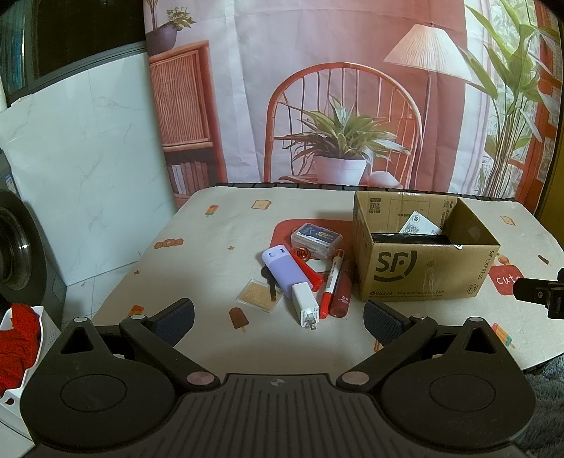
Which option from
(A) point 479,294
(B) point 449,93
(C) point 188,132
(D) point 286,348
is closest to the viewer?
(D) point 286,348

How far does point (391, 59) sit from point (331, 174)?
14.25 inches

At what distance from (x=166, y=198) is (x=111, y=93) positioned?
0.575 meters

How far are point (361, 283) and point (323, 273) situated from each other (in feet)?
0.245

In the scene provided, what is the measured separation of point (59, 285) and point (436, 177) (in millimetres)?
1698

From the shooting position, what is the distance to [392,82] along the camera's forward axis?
0.522 metres

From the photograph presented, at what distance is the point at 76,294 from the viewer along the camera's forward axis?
1.093m

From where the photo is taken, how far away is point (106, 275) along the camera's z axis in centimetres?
120.7

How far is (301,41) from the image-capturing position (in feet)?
1.647

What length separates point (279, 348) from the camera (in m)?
0.312

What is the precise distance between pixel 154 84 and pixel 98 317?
25.27 inches

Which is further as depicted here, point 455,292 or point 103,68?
point 103,68

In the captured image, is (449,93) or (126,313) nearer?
(126,313)

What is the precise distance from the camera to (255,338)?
1.070ft

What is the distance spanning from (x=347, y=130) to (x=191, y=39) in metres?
0.487

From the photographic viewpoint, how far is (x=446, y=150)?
1.943ft

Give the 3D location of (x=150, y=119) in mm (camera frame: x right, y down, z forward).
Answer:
(-554, -521, 969)

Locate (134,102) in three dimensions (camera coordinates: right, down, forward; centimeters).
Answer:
(-61.1, -58.3, 89.3)

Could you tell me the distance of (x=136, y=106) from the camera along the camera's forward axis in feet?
2.976

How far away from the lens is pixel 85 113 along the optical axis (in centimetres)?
80.0

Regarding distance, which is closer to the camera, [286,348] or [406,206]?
[286,348]

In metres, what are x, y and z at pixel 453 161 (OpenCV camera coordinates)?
(0.498, -0.221, 0.607)

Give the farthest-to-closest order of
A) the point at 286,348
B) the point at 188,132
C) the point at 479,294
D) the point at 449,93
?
the point at 188,132
the point at 449,93
the point at 479,294
the point at 286,348
